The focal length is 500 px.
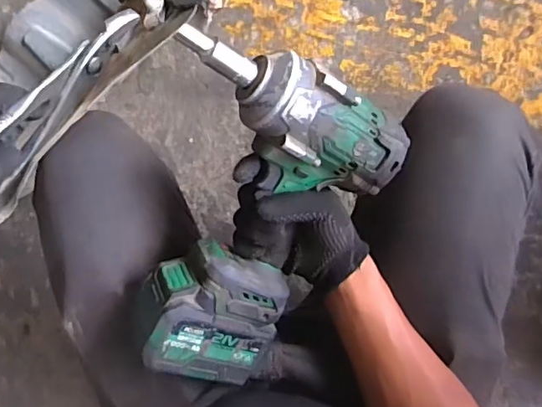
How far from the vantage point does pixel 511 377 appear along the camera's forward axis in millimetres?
841

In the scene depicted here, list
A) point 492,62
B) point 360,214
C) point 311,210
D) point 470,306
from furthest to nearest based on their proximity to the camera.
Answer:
point 492,62 → point 360,214 → point 470,306 → point 311,210

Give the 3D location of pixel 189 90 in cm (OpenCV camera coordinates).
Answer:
(-13.2, -18.2, 81.4)

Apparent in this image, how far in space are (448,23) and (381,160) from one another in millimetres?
452

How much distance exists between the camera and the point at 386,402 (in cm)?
45.5

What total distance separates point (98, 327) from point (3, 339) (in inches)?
21.35

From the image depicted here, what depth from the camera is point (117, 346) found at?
50.2cm

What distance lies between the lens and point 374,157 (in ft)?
1.397

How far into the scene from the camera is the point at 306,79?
0.381 m

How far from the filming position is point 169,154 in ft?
2.773

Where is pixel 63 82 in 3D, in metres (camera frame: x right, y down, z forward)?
(-0.130, -0.076, 0.313)

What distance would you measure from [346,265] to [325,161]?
10.7cm

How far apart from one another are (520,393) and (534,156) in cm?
50.7

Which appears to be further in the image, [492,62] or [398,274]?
[492,62]

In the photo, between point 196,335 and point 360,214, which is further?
point 360,214

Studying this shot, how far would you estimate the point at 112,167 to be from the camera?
51.5 centimetres

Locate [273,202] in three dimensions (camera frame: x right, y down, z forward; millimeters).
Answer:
(2, -1, 419)

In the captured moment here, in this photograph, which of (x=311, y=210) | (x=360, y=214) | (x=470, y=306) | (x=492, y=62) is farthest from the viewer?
(x=492, y=62)

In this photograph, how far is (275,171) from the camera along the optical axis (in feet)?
1.404

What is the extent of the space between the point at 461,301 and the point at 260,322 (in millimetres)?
192

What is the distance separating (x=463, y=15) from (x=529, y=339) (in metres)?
0.521

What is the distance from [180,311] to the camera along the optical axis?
0.420m

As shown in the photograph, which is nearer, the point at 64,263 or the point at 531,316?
the point at 64,263
